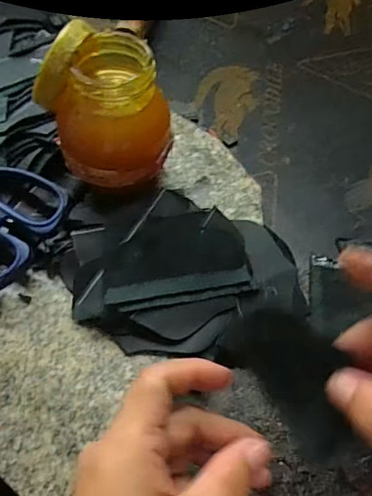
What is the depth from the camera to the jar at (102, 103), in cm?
29.4
